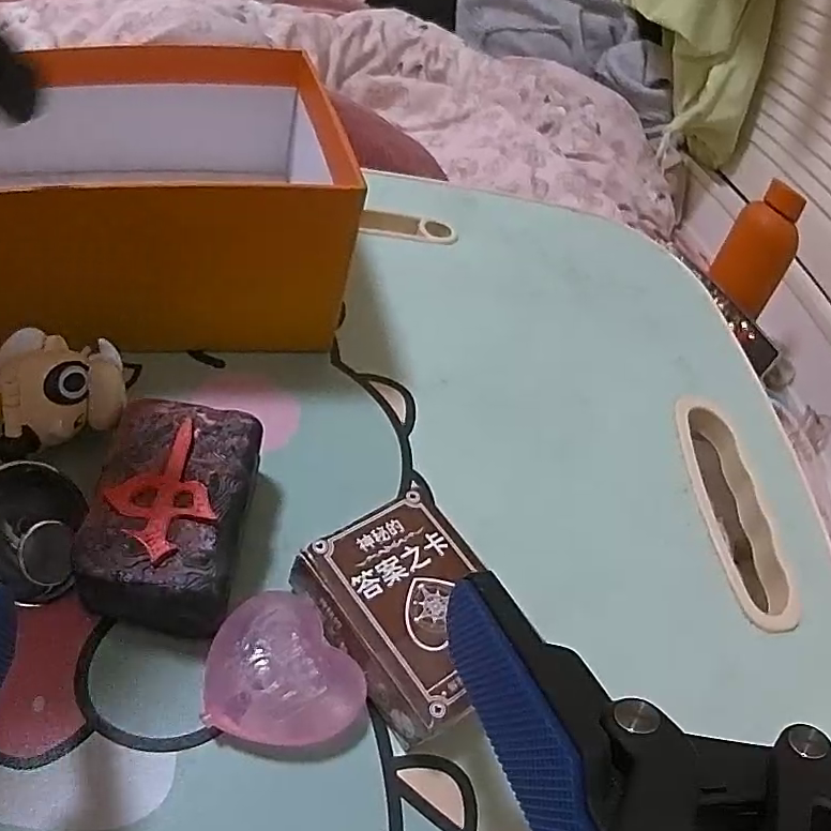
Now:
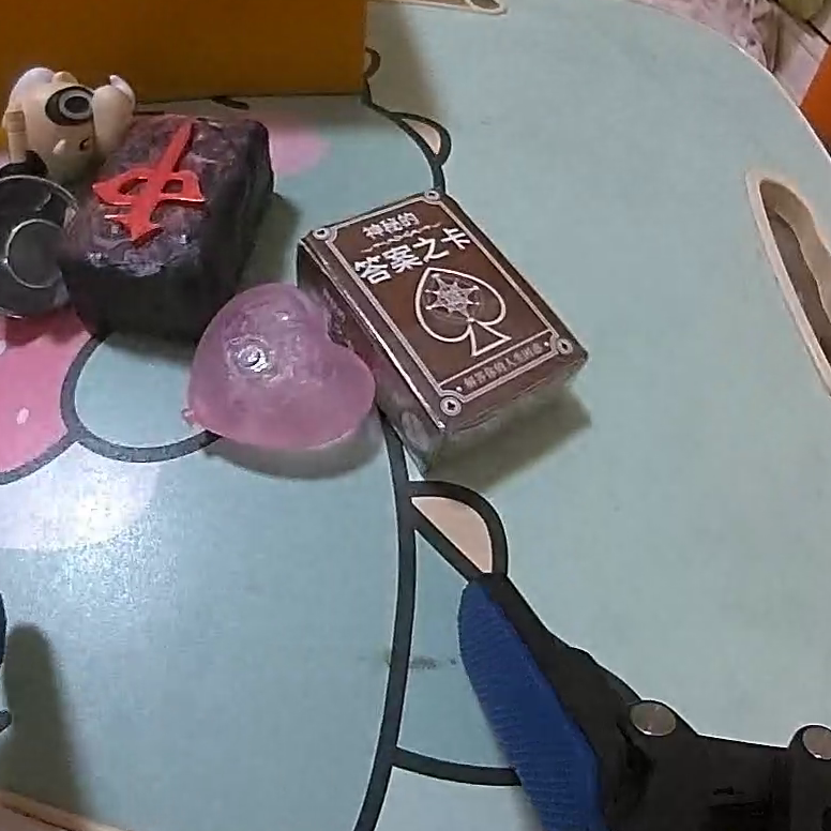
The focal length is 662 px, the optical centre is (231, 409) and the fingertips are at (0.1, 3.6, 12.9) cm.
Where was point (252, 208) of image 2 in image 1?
[248, 506]
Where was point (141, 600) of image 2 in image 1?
out of view
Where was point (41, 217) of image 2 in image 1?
[51, 516]
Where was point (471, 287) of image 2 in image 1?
[451, 594]
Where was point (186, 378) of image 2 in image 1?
[198, 681]
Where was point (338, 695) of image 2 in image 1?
out of view
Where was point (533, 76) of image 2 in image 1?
[485, 320]
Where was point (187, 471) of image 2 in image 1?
[201, 761]
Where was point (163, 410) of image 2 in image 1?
[173, 703]
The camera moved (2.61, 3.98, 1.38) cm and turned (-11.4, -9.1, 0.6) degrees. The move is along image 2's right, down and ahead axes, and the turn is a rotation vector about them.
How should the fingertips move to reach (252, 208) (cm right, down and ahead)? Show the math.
Match in image 1: (248, 506)
Lens distortion: small
Corrected for the turn = (248, 506) rotated by (11.4, 9.1, -0.6) degrees = (355, 373)
Shift in y = 373 - 208 = 165 px
Pixels from centre = 373 - 409 = -36 px
Depth = (focal length * move down - pixels from centre * move ahead) / shift = (662 * 3.98 - (-36) * 1.38) / 165 = (2634.76 - (-49.68)) / 165 = 2684.44 / 165 = 16.3 cm
Right of the camera: about 0.5 cm
Down from the camera: about -5.1 cm
Offset = (right, down, depth) - fingertips = (0.5, -5.1, 16.3) - (0.1, 3.6, 12.9) = (0.4, -8.7, 3.4) cm
If I closed now, would that point be between the fingertips? no
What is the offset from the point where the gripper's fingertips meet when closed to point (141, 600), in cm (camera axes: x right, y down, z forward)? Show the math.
Match in image 1: out of view, so can't triangulate
Depth by eye: about 12.4 cm
Right of the camera = (x - centre x) * depth / focal length = (141 - 231) * 12.4 / 662 = -1.7 cm
Down from the camera = (y - centre y) * depth / focal length = (600 - 409) * 12.4 / 662 = 3.6 cm
Offset = (right, down, depth) - fingertips = (-1.7, 3.6, 12.4) - (0.1, 3.6, 12.9) = (-1.8, 0.0, -0.5) cm
If I closed now, would that point be between the fingertips? yes
